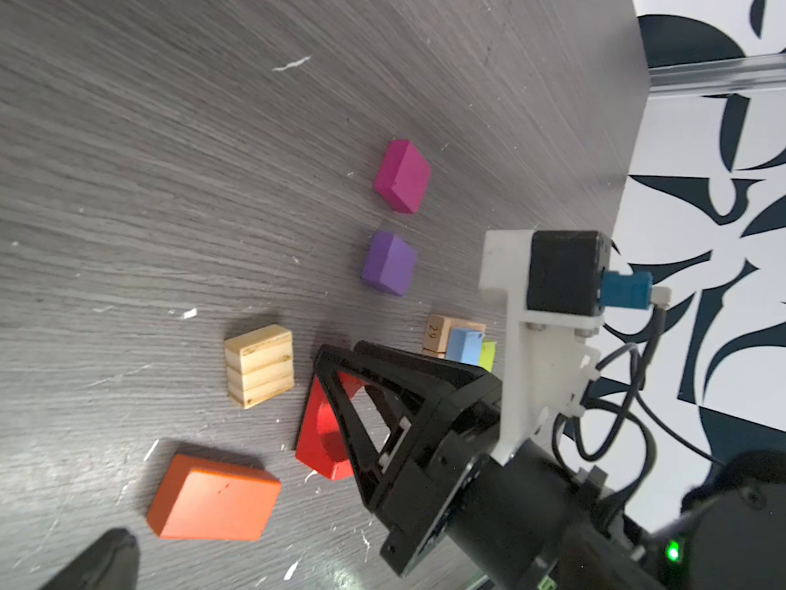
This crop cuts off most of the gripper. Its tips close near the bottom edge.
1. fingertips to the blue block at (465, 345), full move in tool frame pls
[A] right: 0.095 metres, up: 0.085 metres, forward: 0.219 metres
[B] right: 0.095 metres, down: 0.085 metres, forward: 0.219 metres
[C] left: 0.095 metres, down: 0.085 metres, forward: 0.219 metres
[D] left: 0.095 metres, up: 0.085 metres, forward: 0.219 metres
[B] right: 0.095 metres, down: 0.085 metres, forward: 0.219 metres
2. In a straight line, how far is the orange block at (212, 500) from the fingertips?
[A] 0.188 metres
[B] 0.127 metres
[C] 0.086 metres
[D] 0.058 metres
[B] 0.127 metres
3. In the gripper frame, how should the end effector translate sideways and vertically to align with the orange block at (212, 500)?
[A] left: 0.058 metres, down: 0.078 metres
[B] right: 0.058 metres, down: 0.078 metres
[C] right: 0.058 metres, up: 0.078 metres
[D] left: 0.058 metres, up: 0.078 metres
[A] left: 0.058 metres, down: 0.078 metres
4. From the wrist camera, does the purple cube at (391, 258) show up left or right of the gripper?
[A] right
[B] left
[A] right
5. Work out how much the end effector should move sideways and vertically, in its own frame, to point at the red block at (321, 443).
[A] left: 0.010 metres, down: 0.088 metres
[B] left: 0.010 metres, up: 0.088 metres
[A] left: 0.010 metres, down: 0.088 metres
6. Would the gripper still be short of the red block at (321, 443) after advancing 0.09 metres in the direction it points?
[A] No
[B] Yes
[B] Yes
